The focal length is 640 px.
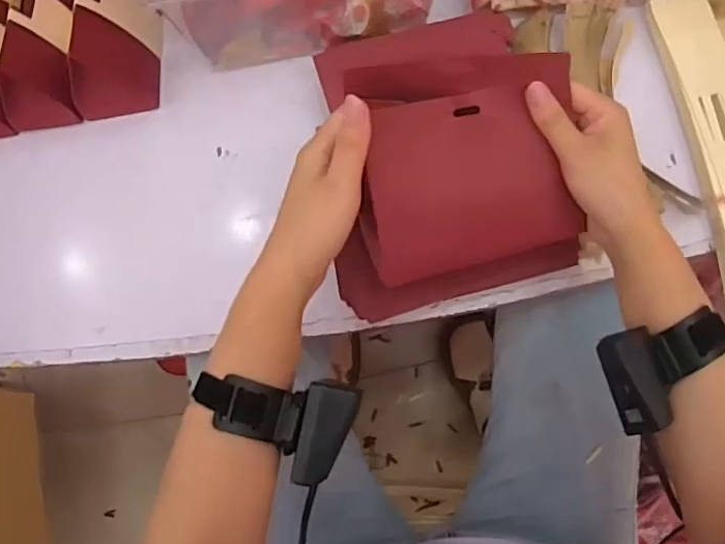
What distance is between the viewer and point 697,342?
37.1 centimetres

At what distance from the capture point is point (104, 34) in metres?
0.51

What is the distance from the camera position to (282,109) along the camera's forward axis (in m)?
0.56

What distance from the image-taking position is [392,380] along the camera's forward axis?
0.99m

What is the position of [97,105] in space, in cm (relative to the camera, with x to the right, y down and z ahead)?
(-25.1, -14.8, 54.7)

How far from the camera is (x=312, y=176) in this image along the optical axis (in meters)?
0.40

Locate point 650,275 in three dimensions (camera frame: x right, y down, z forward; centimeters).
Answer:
(19.0, 0.8, 39.2)

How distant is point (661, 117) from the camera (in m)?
0.54

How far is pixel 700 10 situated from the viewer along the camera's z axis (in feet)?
1.72

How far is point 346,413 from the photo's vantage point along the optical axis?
39.6cm

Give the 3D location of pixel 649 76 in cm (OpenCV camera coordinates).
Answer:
(27.7, -17.9, 54.6)

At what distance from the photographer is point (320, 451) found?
39.4cm
